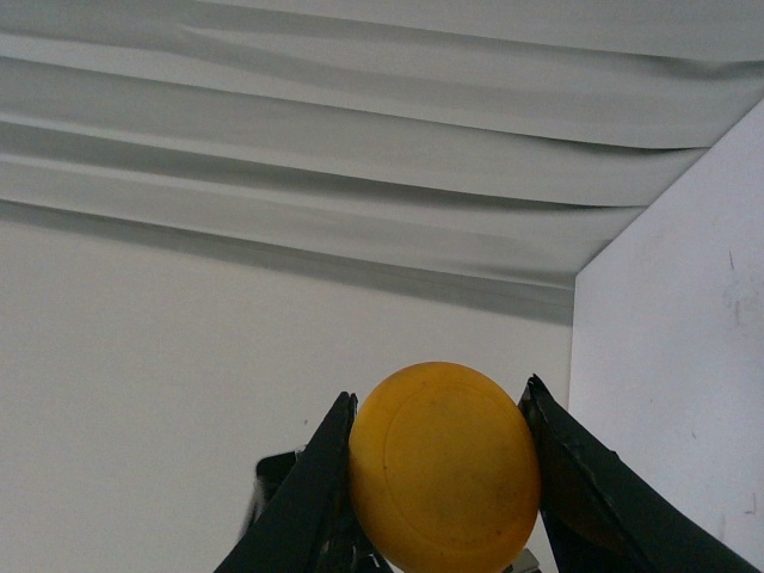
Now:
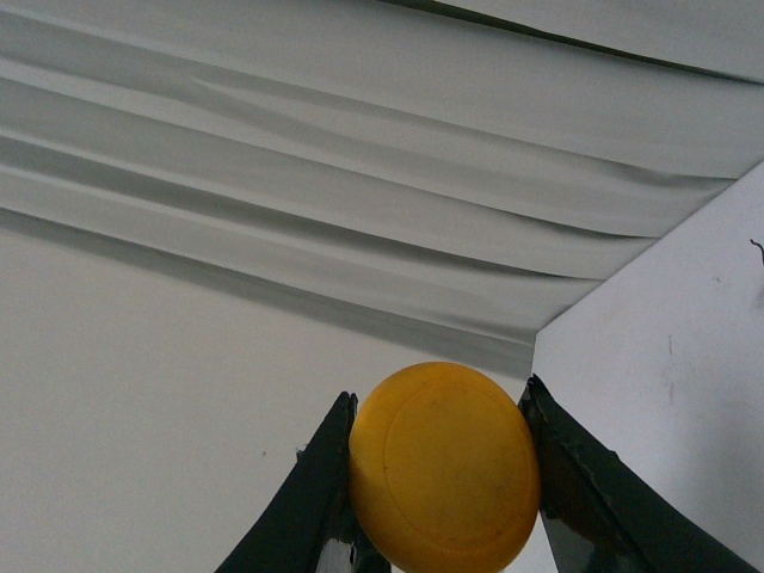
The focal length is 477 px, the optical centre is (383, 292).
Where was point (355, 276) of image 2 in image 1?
[377, 232]
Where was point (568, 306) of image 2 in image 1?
[608, 240]
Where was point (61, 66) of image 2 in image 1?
[41, 30]
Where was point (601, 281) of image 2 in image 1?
[644, 206]
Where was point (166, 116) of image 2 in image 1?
[157, 73]
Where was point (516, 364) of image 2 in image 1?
[557, 310]
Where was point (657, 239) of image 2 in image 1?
[706, 148]
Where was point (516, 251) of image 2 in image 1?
[546, 182]
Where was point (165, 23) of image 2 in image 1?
out of view
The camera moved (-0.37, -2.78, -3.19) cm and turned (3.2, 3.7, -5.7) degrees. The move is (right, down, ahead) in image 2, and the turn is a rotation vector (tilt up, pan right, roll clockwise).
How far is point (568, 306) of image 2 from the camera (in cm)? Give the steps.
Match in image 1: (608, 240)
Lens distortion: small
Corrected for the turn = (608, 240) rotated by (-3.2, -3.7, 5.7) degrees = (573, 288)
Shift in y = 288 − 306 = -18 px
Pixels from centre = 288 − 292 = -4 px
Depth = (focal length × move down − pixels from centre × move ahead) / shift = (477 × (-2.78) − (-4) × (-3.19)) / (-18) = (-1326.06 − 12.76) / (-18) = -1338.82 / (-18) = 74.4 cm
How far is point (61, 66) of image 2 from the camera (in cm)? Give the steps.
Match in image 1: (41, 30)
Lens distortion: small
Corrected for the turn = (41, 30) rotated by (-3.2, -3.7, 5.7) degrees = (31, 18)
Shift in y = 18 − 66 = -48 px
Pixels from centre = 18 − 292 = -274 px
Depth = (focal length × move down − pixels from centre × move ahead) / shift = (477 × (-2.78) − (-274) × (-3.19)) / (-48) = (-1326.06 − 874.06) / (-48) = -2200.12 / (-48) = 45.8 cm
